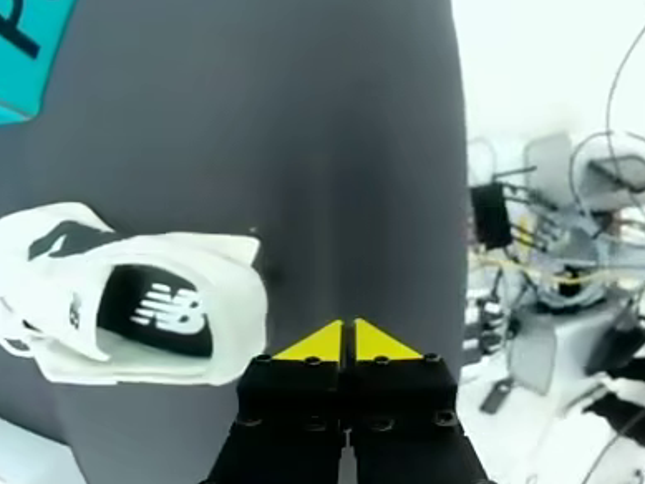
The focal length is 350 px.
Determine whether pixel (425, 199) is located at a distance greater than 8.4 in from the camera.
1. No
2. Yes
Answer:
2
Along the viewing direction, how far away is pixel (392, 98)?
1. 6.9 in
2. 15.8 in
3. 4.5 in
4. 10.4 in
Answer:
4
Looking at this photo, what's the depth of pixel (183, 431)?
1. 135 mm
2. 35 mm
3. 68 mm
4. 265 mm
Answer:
4
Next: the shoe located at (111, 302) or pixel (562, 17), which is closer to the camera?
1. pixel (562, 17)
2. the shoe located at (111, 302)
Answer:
2
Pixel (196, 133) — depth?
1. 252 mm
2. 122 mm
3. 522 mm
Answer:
1
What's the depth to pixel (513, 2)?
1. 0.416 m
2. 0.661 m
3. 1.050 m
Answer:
3
